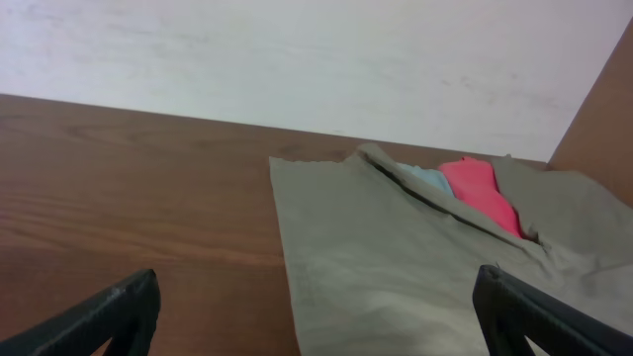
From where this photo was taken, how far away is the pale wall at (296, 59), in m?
Estimated at 0.546 m.
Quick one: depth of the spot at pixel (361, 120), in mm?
Depth: 606 mm.
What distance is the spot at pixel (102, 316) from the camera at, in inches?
2.8 in or so.
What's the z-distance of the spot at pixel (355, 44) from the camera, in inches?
The camera is 21.2 in from the spot at pixel (355, 44).
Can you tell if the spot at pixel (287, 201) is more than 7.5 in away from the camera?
yes
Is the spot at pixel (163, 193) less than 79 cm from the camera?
yes
